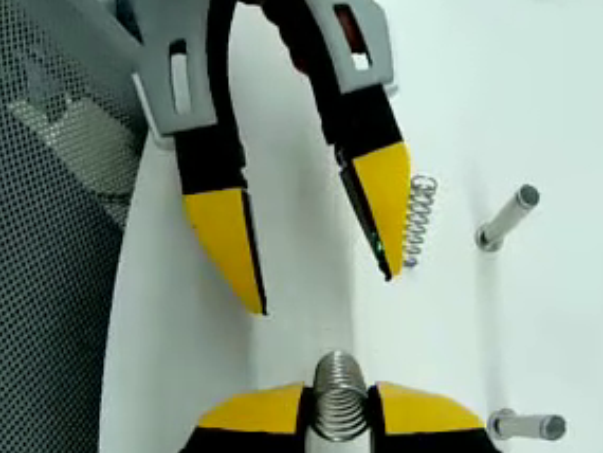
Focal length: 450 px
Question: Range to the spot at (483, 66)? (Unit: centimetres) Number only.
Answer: 28.9

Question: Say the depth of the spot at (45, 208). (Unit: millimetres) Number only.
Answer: 233

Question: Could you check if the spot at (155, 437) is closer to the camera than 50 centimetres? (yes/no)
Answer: Yes.

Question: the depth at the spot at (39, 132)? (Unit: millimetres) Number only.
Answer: 226

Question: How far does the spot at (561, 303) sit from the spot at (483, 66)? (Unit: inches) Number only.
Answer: 6.9

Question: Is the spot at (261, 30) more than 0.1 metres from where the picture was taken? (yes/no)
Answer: Yes.

